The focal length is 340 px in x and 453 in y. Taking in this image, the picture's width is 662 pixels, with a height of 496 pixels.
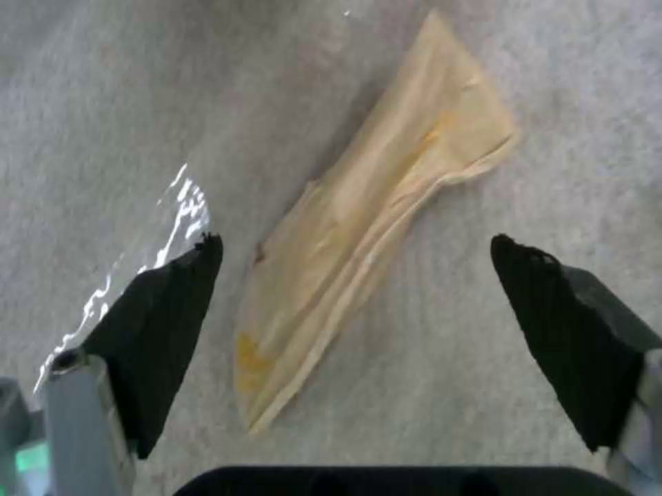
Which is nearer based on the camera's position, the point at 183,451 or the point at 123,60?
the point at 183,451

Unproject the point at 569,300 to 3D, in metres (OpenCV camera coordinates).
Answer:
(0.062, 0.010, 0.087)

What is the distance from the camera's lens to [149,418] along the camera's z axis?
7.7cm

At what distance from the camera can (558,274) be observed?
0.093 meters

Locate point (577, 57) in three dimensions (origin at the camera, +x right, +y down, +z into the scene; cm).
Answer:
(17.5, -10.2, 23.6)

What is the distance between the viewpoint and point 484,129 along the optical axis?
0.189 metres

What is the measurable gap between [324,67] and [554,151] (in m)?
0.163

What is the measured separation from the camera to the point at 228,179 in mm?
224

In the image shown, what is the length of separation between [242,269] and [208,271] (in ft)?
0.337

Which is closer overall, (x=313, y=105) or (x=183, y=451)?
(x=183, y=451)

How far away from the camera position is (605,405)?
0.077m

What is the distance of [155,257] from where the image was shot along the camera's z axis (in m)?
0.215

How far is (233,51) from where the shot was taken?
241mm

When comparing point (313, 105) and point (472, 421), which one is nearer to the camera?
point (472, 421)

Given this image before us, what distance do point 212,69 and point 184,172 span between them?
6.1 centimetres

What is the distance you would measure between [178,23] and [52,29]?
9.4 cm

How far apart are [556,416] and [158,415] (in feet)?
0.692

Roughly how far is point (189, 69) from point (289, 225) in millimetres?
122

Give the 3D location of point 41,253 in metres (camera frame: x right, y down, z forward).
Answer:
(-0.189, 0.002, 0.217)

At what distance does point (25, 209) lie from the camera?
222 mm

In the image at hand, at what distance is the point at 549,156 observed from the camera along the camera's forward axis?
22.3cm
